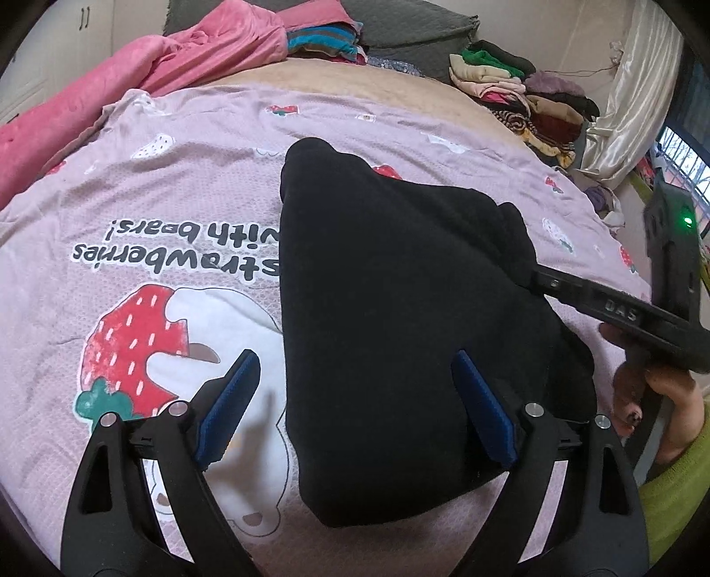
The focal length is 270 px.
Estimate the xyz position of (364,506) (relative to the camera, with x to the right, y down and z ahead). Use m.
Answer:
(0.004, 0.092, 0.084)

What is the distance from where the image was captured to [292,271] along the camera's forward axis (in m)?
0.144

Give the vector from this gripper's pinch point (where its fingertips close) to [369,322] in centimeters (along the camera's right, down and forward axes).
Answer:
(0.8, -1.5, 0.2)

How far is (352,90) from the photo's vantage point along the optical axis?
0.640 meters

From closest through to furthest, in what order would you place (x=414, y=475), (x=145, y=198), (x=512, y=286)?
(x=414, y=475) < (x=512, y=286) < (x=145, y=198)

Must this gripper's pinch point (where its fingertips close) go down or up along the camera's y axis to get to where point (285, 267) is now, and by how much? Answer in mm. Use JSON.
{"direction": "up", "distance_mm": 43}

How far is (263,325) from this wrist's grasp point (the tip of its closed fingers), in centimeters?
6.2

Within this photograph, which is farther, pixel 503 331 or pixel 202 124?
pixel 202 124

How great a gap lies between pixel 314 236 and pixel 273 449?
118 mm

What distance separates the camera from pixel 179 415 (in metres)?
0.062

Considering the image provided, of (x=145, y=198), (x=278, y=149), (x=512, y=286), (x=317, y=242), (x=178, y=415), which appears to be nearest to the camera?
(x=178, y=415)

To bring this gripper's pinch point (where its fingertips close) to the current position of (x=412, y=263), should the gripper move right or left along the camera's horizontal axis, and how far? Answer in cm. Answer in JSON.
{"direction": "right", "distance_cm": 3.3}

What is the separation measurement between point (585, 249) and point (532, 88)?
4.808ft

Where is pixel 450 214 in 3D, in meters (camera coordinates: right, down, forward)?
(0.071, -0.050, 0.189)

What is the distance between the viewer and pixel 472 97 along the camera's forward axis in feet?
3.963

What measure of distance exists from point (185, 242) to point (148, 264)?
0.035 metres

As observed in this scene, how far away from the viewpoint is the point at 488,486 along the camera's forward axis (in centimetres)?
11.1

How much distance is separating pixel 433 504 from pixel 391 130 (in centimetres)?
46.9

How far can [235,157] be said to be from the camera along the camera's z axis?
24.7 centimetres

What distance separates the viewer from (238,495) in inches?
3.72

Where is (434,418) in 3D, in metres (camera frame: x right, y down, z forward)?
(0.037, 0.062, 0.110)

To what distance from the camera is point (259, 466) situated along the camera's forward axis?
0.354 ft

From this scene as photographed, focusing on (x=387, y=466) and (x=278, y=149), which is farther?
(x=278, y=149)

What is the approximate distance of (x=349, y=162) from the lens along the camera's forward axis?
0.192 meters

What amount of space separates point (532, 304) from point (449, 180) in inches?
8.46

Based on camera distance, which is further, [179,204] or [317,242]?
[179,204]

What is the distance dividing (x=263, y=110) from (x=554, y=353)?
19.36 inches
